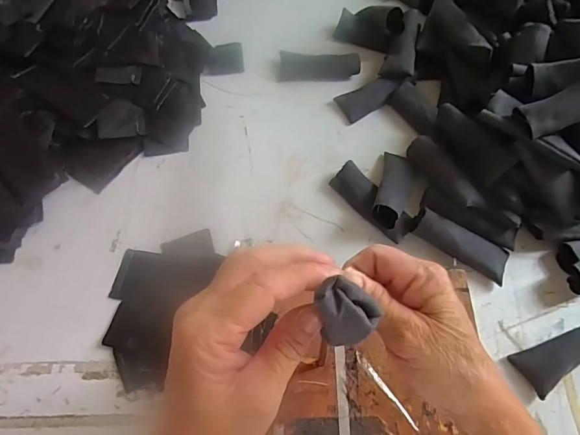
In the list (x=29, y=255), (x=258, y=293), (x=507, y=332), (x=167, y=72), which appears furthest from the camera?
(x=167, y=72)

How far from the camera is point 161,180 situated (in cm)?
48.4

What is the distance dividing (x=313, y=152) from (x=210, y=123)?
0.461ft

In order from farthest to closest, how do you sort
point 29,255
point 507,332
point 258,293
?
point 29,255 → point 507,332 → point 258,293

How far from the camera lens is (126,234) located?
45.6cm

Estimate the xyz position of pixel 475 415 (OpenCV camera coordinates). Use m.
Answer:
(0.099, 0.106, 0.213)

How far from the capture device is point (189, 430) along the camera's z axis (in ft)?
0.57

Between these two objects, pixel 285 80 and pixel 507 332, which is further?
pixel 285 80

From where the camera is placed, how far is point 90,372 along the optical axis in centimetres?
38.8

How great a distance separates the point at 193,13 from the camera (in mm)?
606

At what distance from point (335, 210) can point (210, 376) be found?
312 mm

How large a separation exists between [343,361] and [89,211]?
331mm

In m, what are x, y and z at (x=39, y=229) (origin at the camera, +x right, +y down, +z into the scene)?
(-0.286, 0.014, 0.456)

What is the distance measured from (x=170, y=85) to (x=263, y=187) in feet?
0.60

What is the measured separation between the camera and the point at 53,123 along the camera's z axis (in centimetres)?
48.2

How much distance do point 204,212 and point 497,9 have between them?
432 millimetres

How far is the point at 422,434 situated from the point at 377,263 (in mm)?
204

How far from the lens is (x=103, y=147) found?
48.6 cm

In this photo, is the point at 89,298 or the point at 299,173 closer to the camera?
the point at 89,298

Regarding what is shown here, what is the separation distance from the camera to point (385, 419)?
355 mm

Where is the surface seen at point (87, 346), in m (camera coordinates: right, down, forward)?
(-0.201, 0.128, 0.396)

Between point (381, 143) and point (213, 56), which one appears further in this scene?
point (213, 56)

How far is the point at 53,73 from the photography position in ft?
1.60
